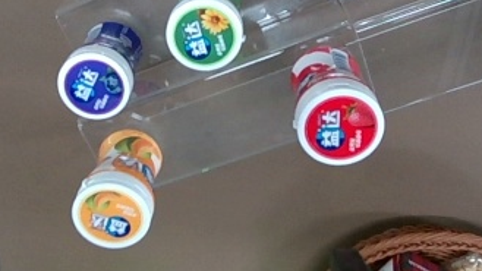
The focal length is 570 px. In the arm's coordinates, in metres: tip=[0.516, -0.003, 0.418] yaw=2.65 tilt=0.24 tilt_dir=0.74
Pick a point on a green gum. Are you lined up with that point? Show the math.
Green gum: at (205, 30)
Spot straight below the gripper: (221, 8)
Error right in the image ≈ -0.012 m
Error up in the image ≈ -0.016 m
Image right, in the arm's axes = (cos(yaw), sin(yaw)) = (cos(2.65), sin(2.65)) = (-0.882, 0.472)
Image up, in the arm's axes = (-sin(yaw), cos(yaw)) = (-0.472, -0.882)
Move = error right · image right + error up · image up = -0.012 · (-0.882, 0.472) + (-0.016) · (-0.472, -0.882) = (0.018, 0.008) m
New position = tip + move = (0.516, -0.003) + (0.018, 0.008) = (0.534, 0.005) m
Distance to move = √(0.018² + 0.008²) = 0.01970 m
Lined up (within 0.02 m)? 0.01970 < 0.02, so yes
